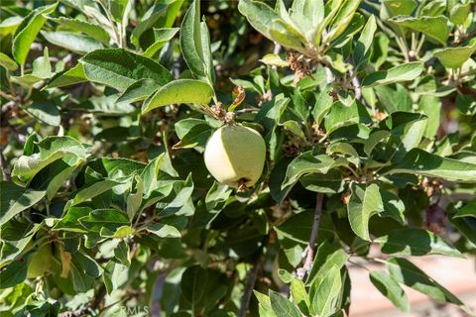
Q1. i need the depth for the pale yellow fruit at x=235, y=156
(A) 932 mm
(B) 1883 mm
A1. A

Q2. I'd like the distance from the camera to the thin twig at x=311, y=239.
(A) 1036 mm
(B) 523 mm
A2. A

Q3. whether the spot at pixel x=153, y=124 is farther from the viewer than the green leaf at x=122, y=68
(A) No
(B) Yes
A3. B

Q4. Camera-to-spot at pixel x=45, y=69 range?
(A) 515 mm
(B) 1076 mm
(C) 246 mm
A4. B

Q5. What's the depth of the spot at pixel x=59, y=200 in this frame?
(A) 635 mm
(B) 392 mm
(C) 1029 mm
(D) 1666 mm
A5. C

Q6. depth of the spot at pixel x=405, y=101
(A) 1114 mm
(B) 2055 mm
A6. A

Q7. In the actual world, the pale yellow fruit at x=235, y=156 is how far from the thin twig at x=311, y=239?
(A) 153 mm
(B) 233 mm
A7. A

